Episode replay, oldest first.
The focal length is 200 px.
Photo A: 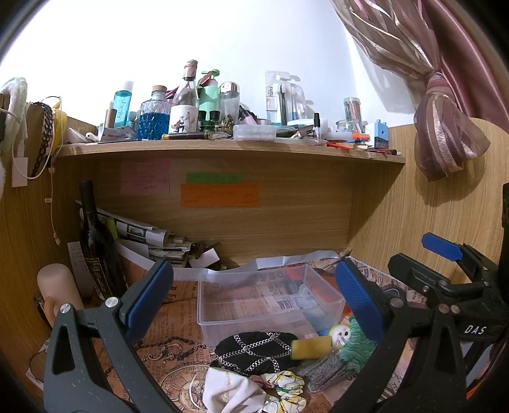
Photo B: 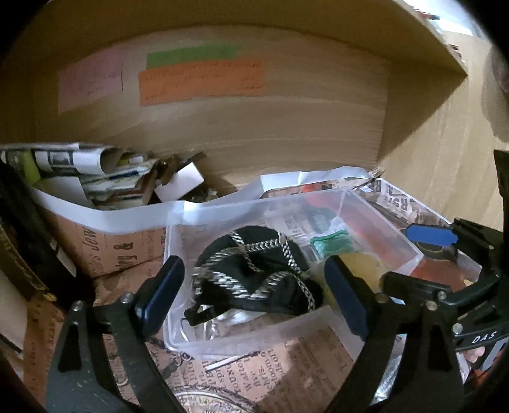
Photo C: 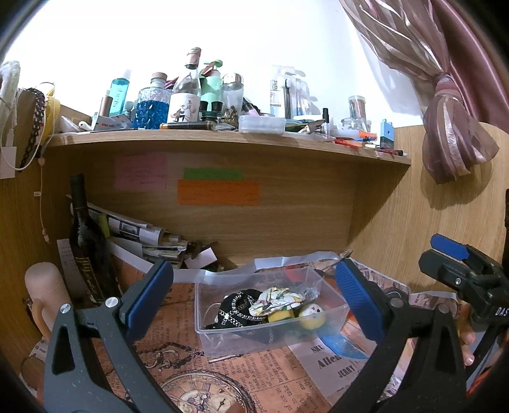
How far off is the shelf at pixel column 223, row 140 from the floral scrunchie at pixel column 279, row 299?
A string stretched from the floral scrunchie at pixel column 279, row 299 to the shelf at pixel column 223, row 140 would measure 249 mm.

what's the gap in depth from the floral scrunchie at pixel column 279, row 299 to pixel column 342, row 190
In this image, pixel column 342, row 190 is behind the floral scrunchie at pixel column 279, row 299 by roughly 285 mm.

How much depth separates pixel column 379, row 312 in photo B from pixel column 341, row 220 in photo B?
Pixel column 341, row 220 in photo B sits deeper in the scene than pixel column 379, row 312 in photo B, by 236 mm.

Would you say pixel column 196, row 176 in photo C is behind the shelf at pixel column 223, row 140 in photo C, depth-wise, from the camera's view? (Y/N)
Y

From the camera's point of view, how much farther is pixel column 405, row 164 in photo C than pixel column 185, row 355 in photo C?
The front-to-back separation from pixel column 185, row 355 in photo C back to pixel column 405, row 164 in photo C is 133 mm.

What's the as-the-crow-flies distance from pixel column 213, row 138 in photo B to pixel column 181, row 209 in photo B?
The Euclidean distance from pixel column 213, row 138 in photo B to pixel column 181, row 209 in photo B measures 153 mm.

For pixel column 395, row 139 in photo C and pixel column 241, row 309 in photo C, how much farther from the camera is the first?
With pixel column 241, row 309 in photo C set to zero depth, pixel column 395, row 139 in photo C sits at 118 mm.

